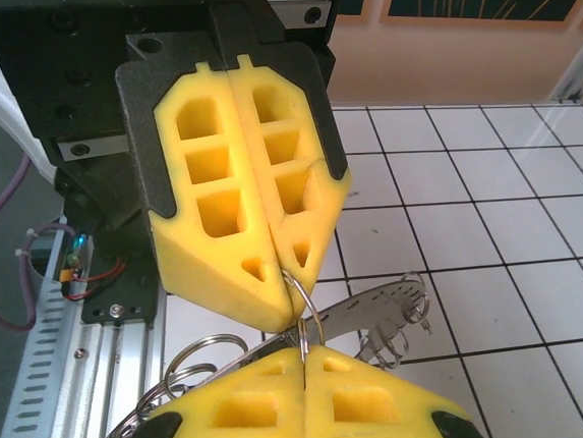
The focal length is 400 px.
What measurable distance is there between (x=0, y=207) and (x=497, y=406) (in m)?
0.49

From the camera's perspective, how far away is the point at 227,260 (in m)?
0.09

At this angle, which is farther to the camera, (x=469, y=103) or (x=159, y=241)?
(x=469, y=103)

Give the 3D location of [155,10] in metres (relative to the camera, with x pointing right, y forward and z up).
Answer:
(-0.036, 0.105, 0.054)

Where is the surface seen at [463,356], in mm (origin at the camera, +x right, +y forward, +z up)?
(179, 413, -142)

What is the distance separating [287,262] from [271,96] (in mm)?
45

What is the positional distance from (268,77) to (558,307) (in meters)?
0.49

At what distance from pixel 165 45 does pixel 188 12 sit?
1.4 cm

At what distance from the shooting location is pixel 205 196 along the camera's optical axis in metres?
0.09

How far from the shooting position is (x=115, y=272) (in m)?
0.43

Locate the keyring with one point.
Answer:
(322,322)

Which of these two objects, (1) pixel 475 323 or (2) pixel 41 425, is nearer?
(2) pixel 41 425

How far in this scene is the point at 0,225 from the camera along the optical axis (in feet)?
1.53

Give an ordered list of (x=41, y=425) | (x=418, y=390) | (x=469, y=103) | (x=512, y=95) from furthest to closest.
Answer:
1. (x=512, y=95)
2. (x=469, y=103)
3. (x=41, y=425)
4. (x=418, y=390)

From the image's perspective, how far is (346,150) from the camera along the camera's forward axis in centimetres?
58.8

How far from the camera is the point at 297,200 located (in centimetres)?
11.0

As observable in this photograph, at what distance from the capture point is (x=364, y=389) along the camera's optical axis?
7.0cm

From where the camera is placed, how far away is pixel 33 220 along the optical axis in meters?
0.47
